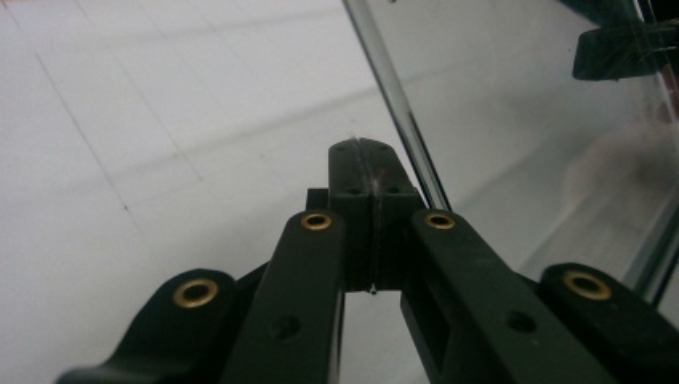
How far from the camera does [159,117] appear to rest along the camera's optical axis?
0.553 ft

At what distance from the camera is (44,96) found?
6.20 inches

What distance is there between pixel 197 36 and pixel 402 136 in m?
0.142

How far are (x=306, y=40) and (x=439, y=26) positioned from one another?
0.154 m

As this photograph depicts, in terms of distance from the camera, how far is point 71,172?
0.139 m

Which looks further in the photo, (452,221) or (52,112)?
(52,112)

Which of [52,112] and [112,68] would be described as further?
[112,68]

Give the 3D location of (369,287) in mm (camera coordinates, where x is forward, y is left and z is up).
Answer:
(86, -7, -24)

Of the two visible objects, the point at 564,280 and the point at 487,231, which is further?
the point at 487,231

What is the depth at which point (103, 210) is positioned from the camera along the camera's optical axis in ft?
0.438

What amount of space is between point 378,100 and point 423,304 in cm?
17.3

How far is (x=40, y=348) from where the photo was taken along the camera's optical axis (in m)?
0.103

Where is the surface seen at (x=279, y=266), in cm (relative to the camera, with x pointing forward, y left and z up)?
(6.3, 1.1, -1.3)

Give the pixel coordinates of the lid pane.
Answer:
(519, 103)

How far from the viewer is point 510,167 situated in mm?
231

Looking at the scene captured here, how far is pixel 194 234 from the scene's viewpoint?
0.138 meters

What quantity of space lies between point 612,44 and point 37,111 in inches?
11.06

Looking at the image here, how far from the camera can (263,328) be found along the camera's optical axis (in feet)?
0.161
